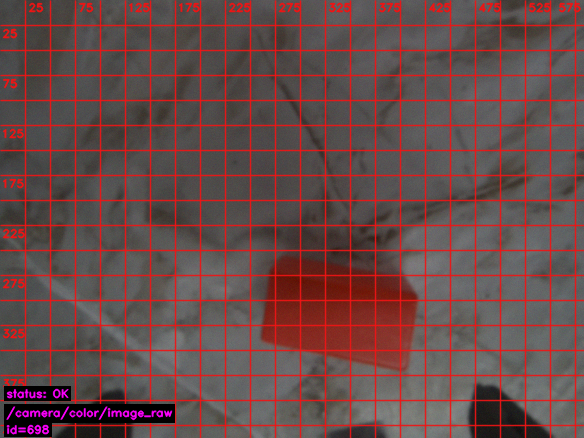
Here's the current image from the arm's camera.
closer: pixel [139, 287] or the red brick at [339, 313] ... the red brick at [339, 313]
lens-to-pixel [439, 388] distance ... 18.1 centimeters
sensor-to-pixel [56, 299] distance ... 20.7 centimeters
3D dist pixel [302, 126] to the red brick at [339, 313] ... 8.2 centimeters
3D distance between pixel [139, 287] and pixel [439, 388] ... 15.5 centimeters
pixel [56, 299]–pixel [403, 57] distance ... 21.1 centimeters
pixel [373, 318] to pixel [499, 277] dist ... 6.6 centimeters
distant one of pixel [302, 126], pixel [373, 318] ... pixel [302, 126]
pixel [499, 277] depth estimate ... 17.2 centimeters
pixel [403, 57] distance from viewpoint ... 17.0 centimeters
